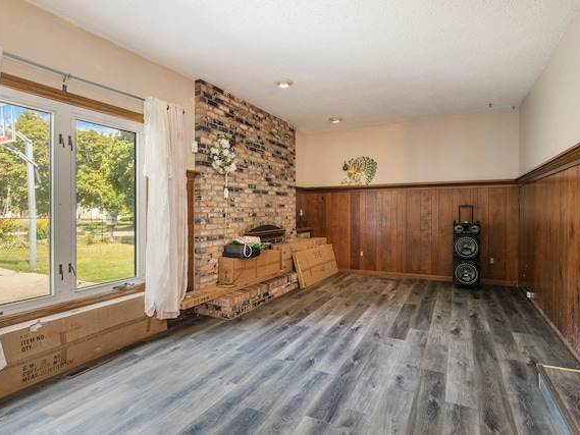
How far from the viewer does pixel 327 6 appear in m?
2.60

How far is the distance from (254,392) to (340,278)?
405 centimetres

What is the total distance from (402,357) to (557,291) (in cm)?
184

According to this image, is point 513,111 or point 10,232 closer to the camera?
point 10,232

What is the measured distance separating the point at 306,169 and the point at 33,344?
567 centimetres

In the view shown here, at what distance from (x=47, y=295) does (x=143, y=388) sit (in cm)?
115

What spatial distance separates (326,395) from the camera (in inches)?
89.3

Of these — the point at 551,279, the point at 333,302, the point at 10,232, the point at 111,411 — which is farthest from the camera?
the point at 333,302

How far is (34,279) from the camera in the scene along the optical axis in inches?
102

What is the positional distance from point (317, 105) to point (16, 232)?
161 inches

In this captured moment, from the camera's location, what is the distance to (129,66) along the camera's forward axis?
128 inches

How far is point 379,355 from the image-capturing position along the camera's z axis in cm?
291

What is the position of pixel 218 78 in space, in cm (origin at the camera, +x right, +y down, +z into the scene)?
(-88, -171, 404)

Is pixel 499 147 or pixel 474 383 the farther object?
pixel 499 147

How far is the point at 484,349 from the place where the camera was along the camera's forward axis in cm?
301

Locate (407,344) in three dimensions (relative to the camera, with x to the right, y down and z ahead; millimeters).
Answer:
(1102, 1201, 3131)

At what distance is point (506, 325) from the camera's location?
12.0 feet

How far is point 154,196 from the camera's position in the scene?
3.31m

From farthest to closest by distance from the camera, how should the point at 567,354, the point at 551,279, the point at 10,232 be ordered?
1. the point at 551,279
2. the point at 567,354
3. the point at 10,232

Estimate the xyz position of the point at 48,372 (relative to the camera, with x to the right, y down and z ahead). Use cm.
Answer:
(-186, 119, 248)

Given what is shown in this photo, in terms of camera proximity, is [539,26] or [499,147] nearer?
[539,26]

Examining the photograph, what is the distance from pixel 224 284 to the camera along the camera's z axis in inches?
163

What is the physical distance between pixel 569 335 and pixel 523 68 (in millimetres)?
2909
